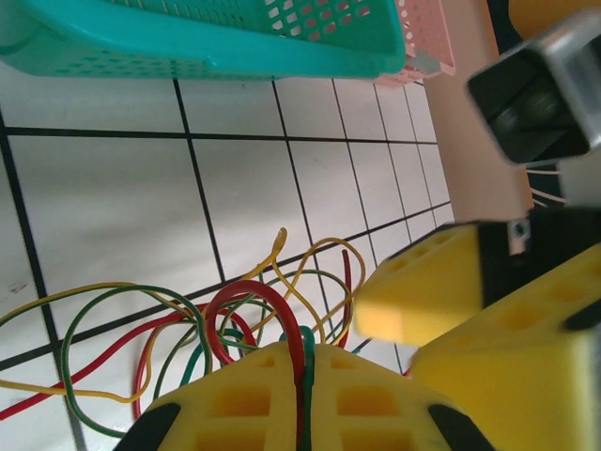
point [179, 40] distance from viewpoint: 117 mm
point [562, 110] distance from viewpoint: 122 mm
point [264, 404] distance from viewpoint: 71 mm
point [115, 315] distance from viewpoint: 189 mm
